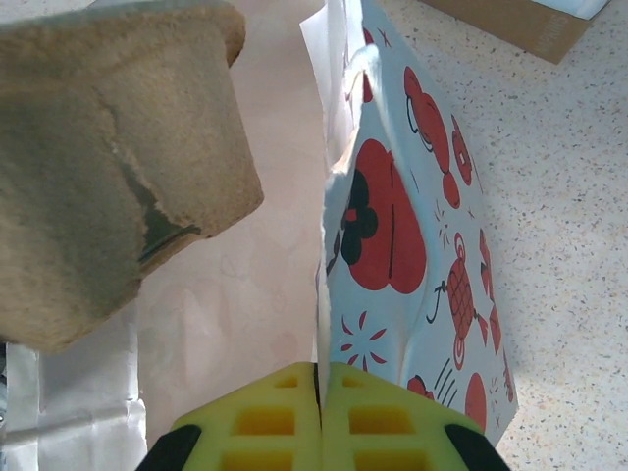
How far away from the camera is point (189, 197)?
3.42 inches

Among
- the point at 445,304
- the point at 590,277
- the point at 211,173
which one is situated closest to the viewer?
the point at 211,173

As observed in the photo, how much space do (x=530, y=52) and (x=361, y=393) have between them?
1.198 feet

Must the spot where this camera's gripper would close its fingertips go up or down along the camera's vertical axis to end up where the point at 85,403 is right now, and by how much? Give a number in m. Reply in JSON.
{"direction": "down", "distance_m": 0.101}

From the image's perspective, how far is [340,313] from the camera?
4.08 inches

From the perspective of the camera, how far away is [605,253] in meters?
0.30

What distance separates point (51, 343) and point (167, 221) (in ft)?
0.10

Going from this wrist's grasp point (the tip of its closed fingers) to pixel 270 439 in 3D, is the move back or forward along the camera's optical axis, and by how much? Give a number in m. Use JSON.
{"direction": "back", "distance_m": 0.033}

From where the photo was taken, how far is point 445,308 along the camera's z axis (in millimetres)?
164

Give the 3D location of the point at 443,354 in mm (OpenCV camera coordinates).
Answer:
(53, 48, 159)

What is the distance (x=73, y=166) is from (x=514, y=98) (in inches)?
14.11

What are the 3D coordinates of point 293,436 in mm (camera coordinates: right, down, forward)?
(-3, 31, 61)

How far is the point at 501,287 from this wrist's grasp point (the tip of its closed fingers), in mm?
274

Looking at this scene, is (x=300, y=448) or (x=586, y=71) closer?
(x=300, y=448)

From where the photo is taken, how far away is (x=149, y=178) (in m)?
0.08

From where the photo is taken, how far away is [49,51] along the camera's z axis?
6.0 cm

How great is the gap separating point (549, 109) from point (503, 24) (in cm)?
8.1

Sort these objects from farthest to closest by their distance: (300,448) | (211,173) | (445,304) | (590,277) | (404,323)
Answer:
(590,277)
(445,304)
(404,323)
(211,173)
(300,448)

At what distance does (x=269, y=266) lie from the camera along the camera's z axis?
0.36 meters

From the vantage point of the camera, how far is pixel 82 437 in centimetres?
31.0

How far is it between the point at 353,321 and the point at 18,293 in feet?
0.25

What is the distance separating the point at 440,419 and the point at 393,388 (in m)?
0.01

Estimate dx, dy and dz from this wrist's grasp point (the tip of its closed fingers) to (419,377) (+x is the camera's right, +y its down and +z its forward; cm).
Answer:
(3.7, 1.6, 4.7)

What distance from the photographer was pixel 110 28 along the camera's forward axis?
0.07 metres

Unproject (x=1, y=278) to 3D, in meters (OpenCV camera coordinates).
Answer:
(-0.050, 0.006, 0.060)

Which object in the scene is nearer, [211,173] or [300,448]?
[300,448]

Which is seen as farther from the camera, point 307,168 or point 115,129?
point 307,168
